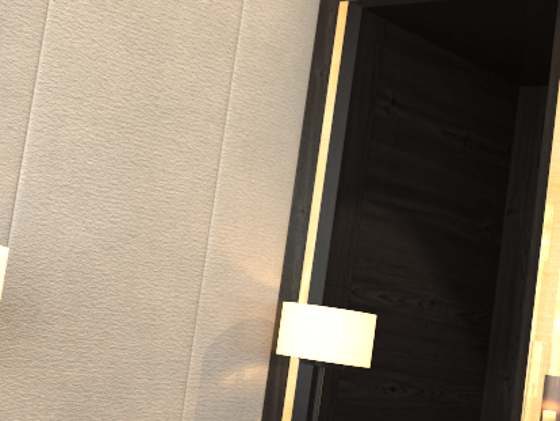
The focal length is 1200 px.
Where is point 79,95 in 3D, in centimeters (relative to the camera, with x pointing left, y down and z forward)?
(71, -40, 416)

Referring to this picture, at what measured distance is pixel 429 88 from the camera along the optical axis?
11449 mm

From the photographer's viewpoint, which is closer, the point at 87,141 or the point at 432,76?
the point at 87,141

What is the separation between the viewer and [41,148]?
404 centimetres

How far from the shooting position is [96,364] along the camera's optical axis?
4.28 metres

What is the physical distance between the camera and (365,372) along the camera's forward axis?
1085 centimetres

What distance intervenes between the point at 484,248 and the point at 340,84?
9.25ft

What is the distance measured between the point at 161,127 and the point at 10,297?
907 mm

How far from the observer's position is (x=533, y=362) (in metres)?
8.34

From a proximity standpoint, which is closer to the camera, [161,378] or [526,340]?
[161,378]

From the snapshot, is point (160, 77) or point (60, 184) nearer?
point (60, 184)

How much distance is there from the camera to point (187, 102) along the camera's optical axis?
458 cm

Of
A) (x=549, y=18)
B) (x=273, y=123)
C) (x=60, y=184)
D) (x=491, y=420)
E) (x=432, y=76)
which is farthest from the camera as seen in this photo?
(x=491, y=420)

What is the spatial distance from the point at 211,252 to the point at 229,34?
0.87 meters

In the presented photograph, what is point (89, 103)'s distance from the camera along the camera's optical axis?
13.8 feet

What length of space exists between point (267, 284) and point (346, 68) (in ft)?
19.0

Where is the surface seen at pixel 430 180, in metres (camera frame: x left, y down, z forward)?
(-1.43, -0.29, 11.53)

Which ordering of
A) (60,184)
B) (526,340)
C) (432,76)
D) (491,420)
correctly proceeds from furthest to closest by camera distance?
(491,420)
(432,76)
(526,340)
(60,184)

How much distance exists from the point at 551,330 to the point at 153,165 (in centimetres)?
517

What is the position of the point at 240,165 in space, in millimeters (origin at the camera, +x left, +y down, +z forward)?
(162, -181, 4826)

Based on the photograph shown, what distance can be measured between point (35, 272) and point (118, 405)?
640 millimetres

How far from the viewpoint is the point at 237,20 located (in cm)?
478

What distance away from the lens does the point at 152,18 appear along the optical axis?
14.5 ft
